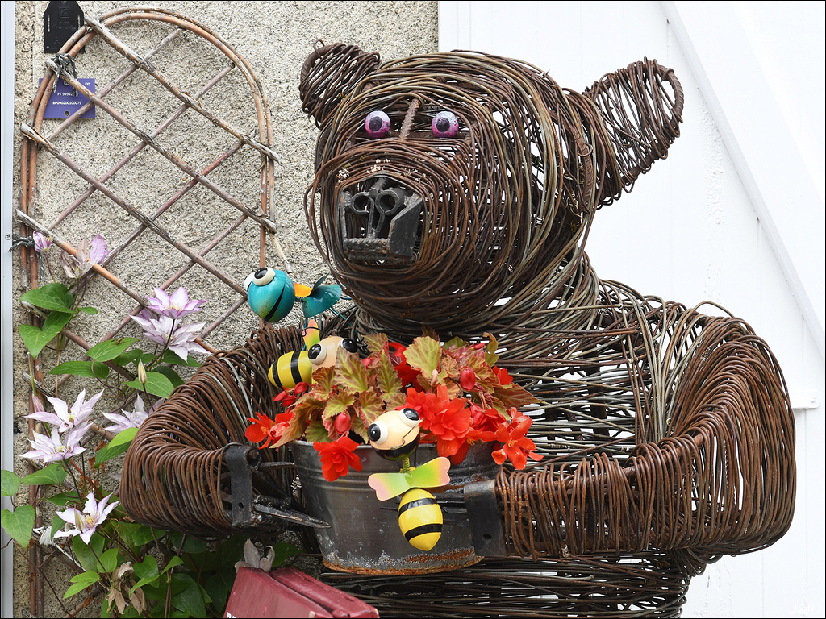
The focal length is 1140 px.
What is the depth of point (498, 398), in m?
1.687
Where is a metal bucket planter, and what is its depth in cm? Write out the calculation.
Location: (378, 520)
Edges: (307, 507), (469, 528)
Size in pixels = √((469 - 307)² + (528 - 507)²) = 163 px
Real size ≈ 23.3 cm
Distance from the camera = focal length × real size / size in pixels = 1140 × 23.3 / 163 = 163.0 cm
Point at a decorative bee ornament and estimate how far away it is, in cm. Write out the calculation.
Location: (409, 479)
Edges: (389, 411), (428, 550)
Size in pixels = √((428 - 389)² + (550 - 411)²) = 144 px
Real size ≈ 19.4 cm
Distance from the camera = focal length × real size / size in pixels = 1140 × 19.4 / 144 = 153.6 cm
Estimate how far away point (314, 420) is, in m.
1.641
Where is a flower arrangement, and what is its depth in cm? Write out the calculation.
Location: (400, 383)
Edges: (248, 417), (531, 396)
Size in pixels = √((531 - 248)² + (417 - 396)²) = 284 px
Real size ≈ 40.3 cm
Distance from the camera = focal length × real size / size in pixels = 1140 × 40.3 / 284 = 161.8 cm
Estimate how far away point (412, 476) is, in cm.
156.7
